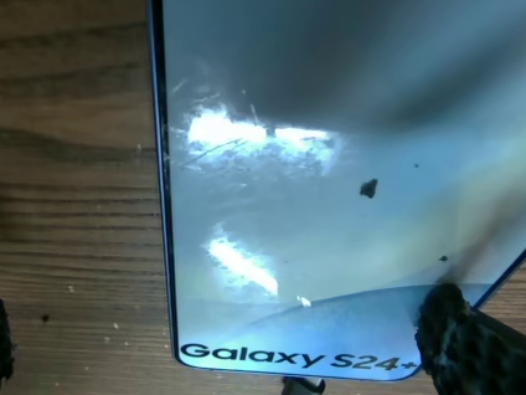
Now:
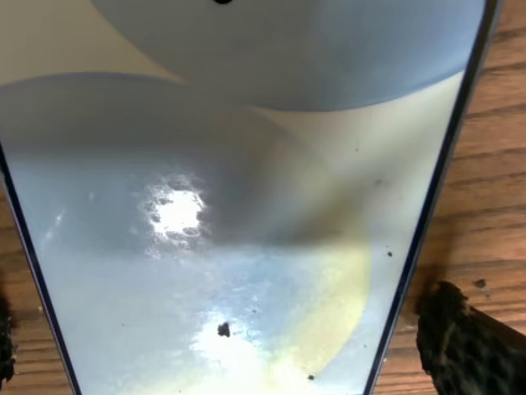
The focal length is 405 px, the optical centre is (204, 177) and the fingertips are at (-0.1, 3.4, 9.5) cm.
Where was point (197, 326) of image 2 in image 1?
[340, 179]
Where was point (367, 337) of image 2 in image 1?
out of view
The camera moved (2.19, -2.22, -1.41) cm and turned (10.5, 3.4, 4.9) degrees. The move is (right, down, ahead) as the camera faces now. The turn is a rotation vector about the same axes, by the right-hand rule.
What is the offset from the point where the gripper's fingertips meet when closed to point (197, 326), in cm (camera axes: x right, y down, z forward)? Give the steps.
Match in image 1: (340, 179)
Lens distortion: small
Without the rotation = (340, 179) rotated by (-10.5, -3.4, -4.9) degrees = (318, 243)
Shift in x = 318 - 197 = 121 px
Pixels from centre = 318 - 204 = 114 px
Depth = (focal length * move right - pixels from centre * move ahead) / shift = (405 * 2.19 - 114 * (-1.41)) / 121 = (886.95 - (-160.74)) / 121 = 1047.69 / 121 = 8.7 cm
Right of the camera = (x - centre x) * depth / focal length = (197 - 204) * 8.7 / 405 = -0.2 cm
Down from the camera = (y - centre y) * depth / focal length = (326 - 177) * 8.7 / 405 = 3.2 cm
Offset = (right, down, depth) - fingertips = (-0.2, 3.2, 8.7) - (-0.1, 3.4, 9.5) = (-0.1, -0.2, -0.8) cm
Would closing now pinch that exact spot? yes
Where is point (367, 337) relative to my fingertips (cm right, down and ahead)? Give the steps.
Match in image 1: out of view, so can't triangulate
Depth by eye ~ 9.2 cm
Right of the camera = (x - centre x) * depth / focal length = (367 - 204) * 9.2 / 405 = 3.7 cm
Down from the camera = (y - centre y) * depth / focal length = (337 - 177) * 9.2 / 405 = 3.6 cm
Offset = (right, down, depth) - fingertips = (3.7, 3.6, 9.2) - (-0.1, 3.4, 9.5) = (3.8, 0.2, -0.3) cm
Would closing now pinch that exact spot? maybe
